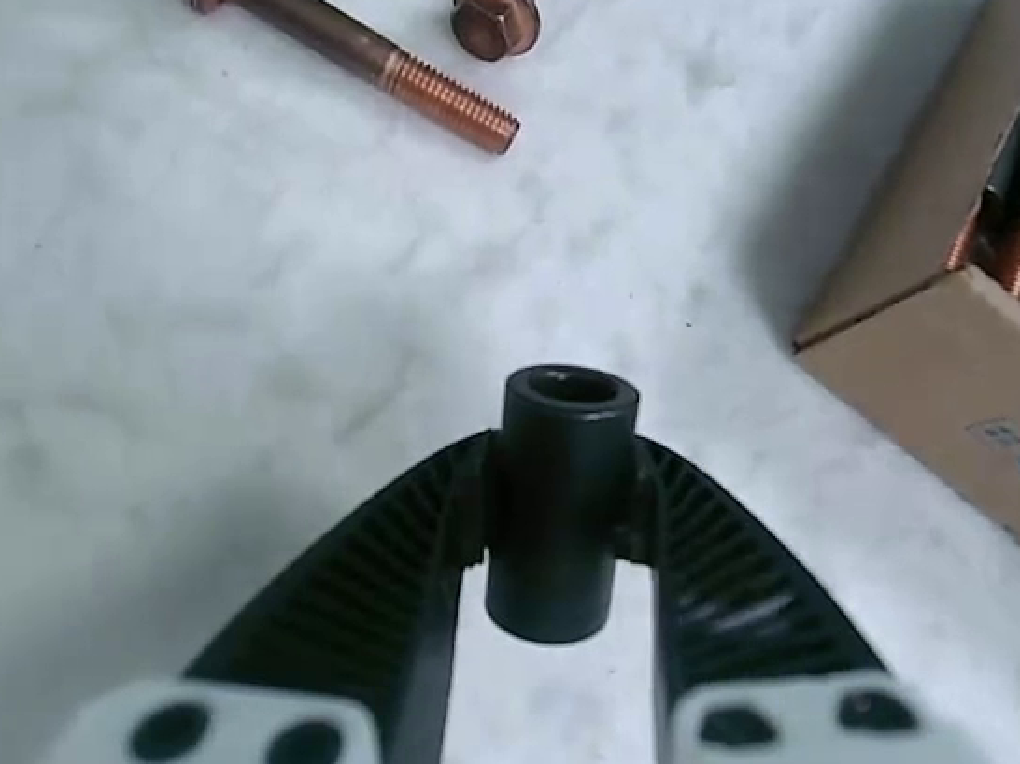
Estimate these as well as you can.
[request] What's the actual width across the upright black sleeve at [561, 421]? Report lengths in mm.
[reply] 21 millimeters
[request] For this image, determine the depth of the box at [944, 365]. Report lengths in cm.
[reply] 15.7 centimeters
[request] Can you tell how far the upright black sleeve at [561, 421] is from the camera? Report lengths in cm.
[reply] 11.1 centimeters
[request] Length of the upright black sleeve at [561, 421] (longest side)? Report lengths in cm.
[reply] 4.0 centimeters
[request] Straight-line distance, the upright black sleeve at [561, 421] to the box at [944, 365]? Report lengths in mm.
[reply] 84 millimeters
